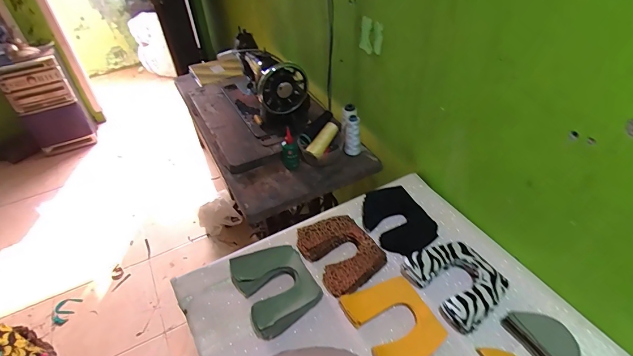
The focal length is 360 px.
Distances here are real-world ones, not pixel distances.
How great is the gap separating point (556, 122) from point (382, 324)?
0.434 m

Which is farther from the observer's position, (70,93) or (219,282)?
(70,93)

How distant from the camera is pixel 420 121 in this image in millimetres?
875

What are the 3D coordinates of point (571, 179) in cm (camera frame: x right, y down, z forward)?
(39.8, 0.3, 56.0)

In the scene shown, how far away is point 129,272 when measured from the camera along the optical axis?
1670 mm

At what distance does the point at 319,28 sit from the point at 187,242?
3.901 feet

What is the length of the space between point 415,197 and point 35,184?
216.0cm

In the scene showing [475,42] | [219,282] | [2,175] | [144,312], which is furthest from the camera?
[2,175]

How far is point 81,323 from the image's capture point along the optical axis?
4.952ft

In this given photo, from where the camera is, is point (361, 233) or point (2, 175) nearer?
point (361, 233)

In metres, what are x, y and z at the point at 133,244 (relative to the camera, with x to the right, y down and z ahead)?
(-0.927, 0.337, 1.811)

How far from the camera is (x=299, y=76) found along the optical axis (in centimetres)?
96.3

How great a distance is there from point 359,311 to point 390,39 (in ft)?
2.049

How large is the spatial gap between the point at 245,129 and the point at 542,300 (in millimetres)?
818

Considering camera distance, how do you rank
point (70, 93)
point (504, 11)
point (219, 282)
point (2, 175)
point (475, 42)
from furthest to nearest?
1. point (70, 93)
2. point (2, 175)
3. point (219, 282)
4. point (475, 42)
5. point (504, 11)

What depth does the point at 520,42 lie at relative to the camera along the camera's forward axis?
56.6 cm

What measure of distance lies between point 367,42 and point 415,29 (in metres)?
0.174

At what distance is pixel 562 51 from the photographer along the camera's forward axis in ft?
1.703

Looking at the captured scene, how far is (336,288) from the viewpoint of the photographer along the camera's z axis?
667 mm

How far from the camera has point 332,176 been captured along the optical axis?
3.092 ft

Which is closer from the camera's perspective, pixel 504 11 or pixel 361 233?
pixel 504 11

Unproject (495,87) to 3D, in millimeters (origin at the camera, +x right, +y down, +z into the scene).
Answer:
(314, -159, 629)

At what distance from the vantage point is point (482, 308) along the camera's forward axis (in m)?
0.595
